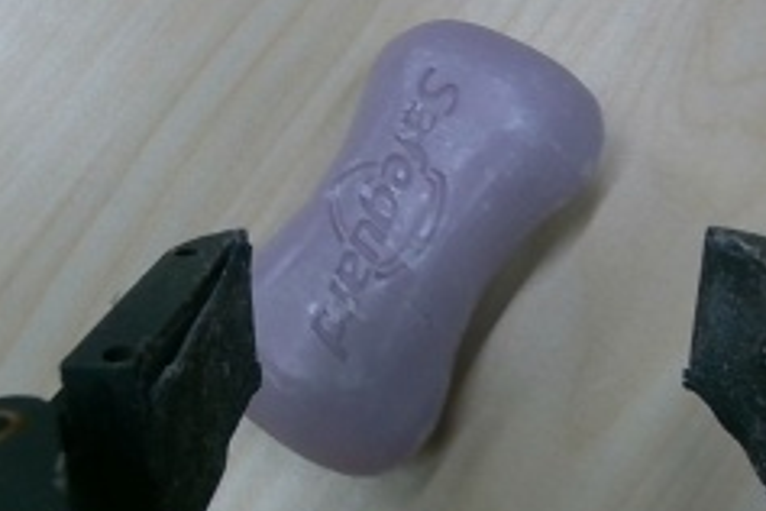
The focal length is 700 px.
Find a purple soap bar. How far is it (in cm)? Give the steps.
Position in the image: (431, 250)
Edges: (280, 443), (528, 48)
Apparent span = √((528 − 280)² + (443 − 48)²) = 466 px
Physical span ≈ 9.1 cm
Depth = focal length × physical span / apparent span = 700 × 9.1 / 466 = 13.7 cm
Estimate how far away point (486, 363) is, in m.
0.150
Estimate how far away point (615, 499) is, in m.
0.139
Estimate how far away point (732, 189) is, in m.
0.154
